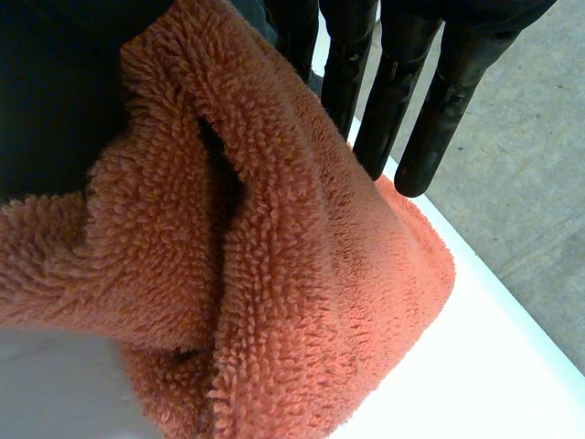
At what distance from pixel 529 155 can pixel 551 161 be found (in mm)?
32

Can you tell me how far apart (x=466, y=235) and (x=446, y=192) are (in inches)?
3.37

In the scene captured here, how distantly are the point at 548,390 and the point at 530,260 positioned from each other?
284mm

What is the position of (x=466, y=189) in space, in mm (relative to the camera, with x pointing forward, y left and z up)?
(624, -309, 47)

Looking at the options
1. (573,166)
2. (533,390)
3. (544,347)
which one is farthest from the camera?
(573,166)

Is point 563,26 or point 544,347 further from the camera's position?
point 563,26

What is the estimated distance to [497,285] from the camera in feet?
1.712

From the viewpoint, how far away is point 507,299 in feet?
1.621

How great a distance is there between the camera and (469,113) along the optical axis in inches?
25.26

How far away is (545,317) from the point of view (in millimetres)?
521

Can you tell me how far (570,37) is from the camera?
21.92 inches

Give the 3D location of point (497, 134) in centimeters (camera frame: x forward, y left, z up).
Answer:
(60.5, -35.3, 13.8)

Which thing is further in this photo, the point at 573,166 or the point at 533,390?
the point at 573,166

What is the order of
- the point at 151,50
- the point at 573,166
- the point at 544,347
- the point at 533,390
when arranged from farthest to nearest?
the point at 573,166, the point at 544,347, the point at 533,390, the point at 151,50

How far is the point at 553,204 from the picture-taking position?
1.760ft

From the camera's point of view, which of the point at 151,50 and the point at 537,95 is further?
the point at 537,95

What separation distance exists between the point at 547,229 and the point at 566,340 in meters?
0.160

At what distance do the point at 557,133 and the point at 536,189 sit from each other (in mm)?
91

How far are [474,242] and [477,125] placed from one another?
0.207 m

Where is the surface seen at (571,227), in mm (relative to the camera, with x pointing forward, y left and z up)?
(518, -410, -16)

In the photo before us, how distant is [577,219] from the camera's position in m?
0.514

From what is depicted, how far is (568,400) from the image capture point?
33.3 cm

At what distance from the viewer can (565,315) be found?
0.506 metres
